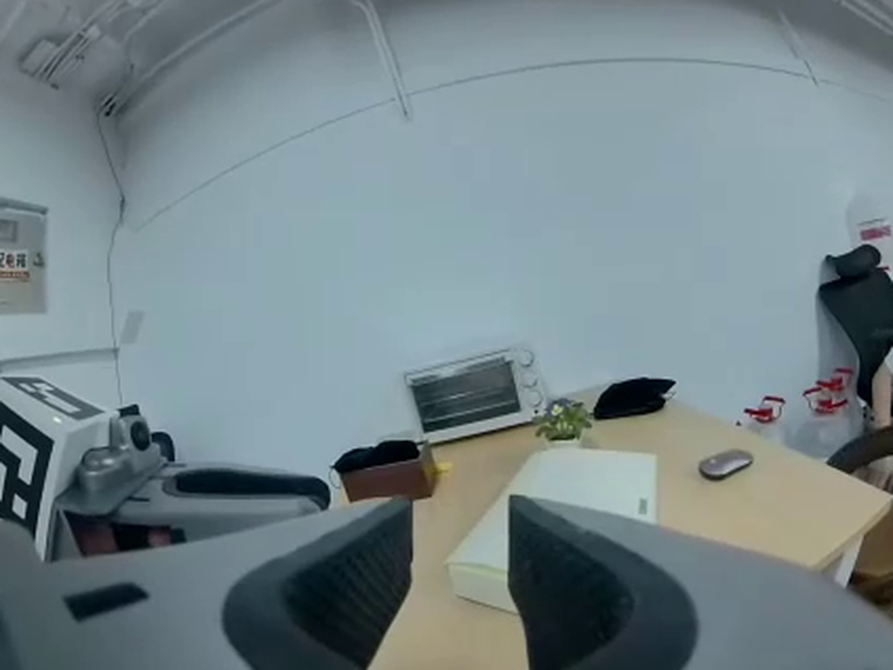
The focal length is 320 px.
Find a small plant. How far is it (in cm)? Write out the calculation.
Location: (567, 418)
Endpoints: (538, 420), (590, 420)
Apparent size = 590 - 538 = 52 px
Real size ≈ 11.3 cm
Distance = focal length × real size / apparent size = 320 × 11.3 / 52 = 69.5 cm
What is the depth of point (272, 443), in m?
1.275
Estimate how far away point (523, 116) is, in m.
1.131
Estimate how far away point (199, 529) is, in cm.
10.3
